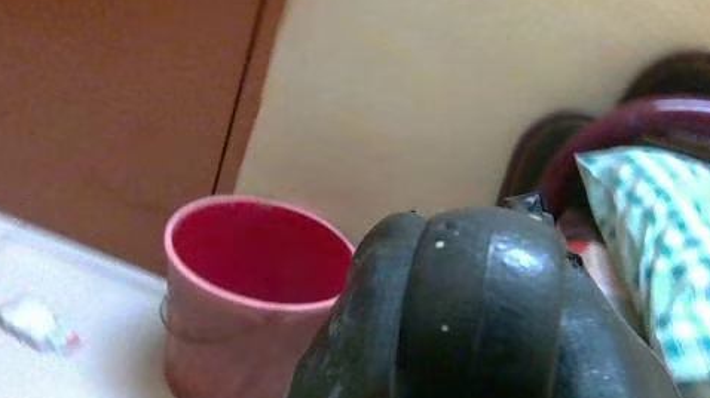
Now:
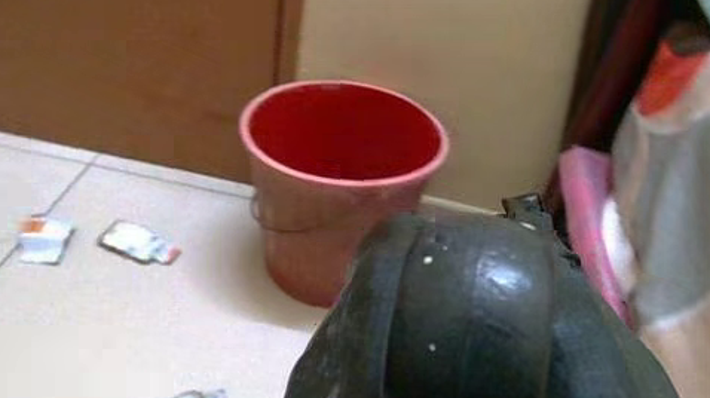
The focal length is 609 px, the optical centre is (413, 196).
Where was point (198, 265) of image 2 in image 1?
[95, 358]
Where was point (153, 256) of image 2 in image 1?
[50, 340]
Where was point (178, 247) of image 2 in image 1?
[79, 335]
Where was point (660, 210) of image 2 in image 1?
hidden
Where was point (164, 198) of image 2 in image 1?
[77, 282]
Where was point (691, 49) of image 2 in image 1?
[577, 235]
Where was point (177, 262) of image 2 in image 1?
[74, 351]
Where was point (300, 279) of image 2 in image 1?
[194, 388]
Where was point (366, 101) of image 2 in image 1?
[293, 224]
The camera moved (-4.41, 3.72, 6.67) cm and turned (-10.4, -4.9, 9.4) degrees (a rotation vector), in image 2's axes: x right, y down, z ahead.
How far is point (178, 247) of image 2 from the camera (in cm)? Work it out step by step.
In image 1: (79, 335)
Lens distortion: small
Without the rotation = (79, 335) rotated by (10.4, 4.9, -9.4) degrees = (169, 264)
Disparity in y = 264 - 247 = 17 px
Pixels from centre = 264 - 196 = 68 px
Depth = (focal length * move down - pixels from centre * move ahead) / disparity = (609 * 3.72 - 68 * 6.67) / 17 = (2265.48 - 453.56) / 17 = 1811.92 / 17 = 106.6 cm
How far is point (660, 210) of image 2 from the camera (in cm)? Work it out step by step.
In image 1: hidden, so can't triangulate
Estimated depth ≈ 63.4 cm
